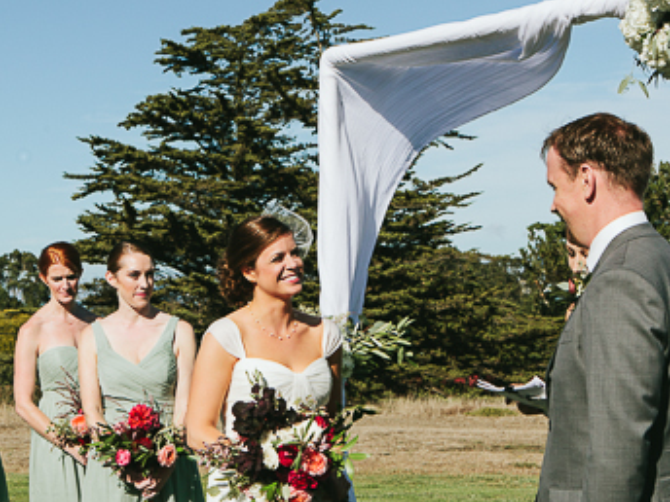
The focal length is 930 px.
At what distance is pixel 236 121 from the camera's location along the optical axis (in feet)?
114

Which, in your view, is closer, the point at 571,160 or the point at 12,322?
the point at 571,160

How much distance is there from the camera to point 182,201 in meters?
35.3

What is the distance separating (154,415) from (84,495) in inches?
32.9

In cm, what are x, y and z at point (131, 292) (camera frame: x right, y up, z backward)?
(-127, -26, -571)

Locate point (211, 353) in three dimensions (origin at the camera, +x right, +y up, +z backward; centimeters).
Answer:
(-60, -49, -444)

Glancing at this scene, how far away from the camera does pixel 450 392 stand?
35.8 meters

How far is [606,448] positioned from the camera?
2.91 metres

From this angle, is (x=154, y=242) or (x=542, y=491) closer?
(x=542, y=491)

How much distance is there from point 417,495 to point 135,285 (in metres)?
8.31

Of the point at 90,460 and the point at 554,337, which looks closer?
the point at 90,460

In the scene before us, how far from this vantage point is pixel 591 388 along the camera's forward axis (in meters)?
2.99

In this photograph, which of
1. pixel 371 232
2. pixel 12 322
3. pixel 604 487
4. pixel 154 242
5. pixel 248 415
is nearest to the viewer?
pixel 604 487

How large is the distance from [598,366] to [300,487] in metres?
1.61

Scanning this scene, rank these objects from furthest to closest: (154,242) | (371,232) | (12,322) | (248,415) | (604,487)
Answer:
(12,322), (154,242), (371,232), (248,415), (604,487)

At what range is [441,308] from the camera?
35.8 metres

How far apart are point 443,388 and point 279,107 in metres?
12.4

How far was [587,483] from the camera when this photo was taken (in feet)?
9.72

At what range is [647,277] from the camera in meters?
2.98

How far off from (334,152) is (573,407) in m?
2.45

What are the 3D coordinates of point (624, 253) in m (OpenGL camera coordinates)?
(0.94, -0.01, -3.07)

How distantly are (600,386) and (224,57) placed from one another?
34396 millimetres

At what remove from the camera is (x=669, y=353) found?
302 cm
